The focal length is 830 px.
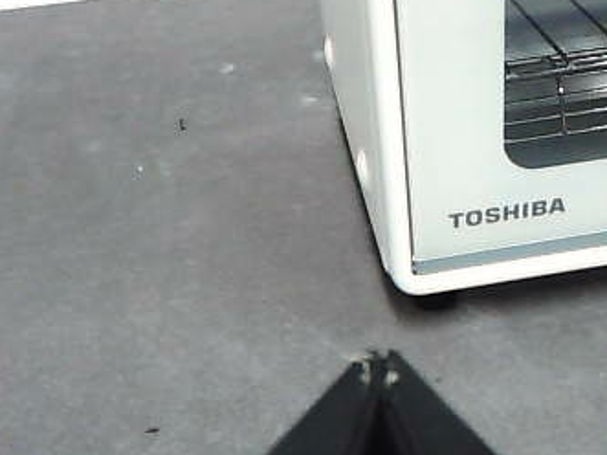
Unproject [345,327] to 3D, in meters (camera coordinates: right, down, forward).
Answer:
(0.017, 0.039, 0.328)

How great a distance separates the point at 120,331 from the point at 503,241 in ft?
0.518

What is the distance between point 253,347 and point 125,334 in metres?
0.054

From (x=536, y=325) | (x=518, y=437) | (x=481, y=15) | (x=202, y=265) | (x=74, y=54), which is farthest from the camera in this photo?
(x=74, y=54)

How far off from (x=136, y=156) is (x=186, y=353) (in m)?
0.172

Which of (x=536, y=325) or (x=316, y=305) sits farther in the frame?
(x=316, y=305)

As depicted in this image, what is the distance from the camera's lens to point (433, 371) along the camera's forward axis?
0.992 ft

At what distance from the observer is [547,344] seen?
30.5cm

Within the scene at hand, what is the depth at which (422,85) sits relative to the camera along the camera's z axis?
0.854ft

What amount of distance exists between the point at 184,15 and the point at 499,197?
437mm

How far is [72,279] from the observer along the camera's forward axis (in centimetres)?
37.9

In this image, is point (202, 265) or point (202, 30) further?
point (202, 30)

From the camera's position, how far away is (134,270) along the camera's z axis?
0.379 m

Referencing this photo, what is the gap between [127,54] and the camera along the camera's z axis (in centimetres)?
60.4

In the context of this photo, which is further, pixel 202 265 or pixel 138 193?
pixel 138 193

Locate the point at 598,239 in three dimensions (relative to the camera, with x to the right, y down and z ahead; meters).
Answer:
(0.107, 0.004, 0.294)

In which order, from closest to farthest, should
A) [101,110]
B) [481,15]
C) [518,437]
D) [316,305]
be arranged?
[481,15]
[518,437]
[316,305]
[101,110]

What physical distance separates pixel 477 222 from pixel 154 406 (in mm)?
133

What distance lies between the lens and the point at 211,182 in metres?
0.435

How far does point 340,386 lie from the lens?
117 mm

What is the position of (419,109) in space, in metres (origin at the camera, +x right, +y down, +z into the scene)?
(0.037, -0.038, 0.265)

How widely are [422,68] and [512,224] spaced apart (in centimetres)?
7.0

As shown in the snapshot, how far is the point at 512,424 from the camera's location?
277 mm
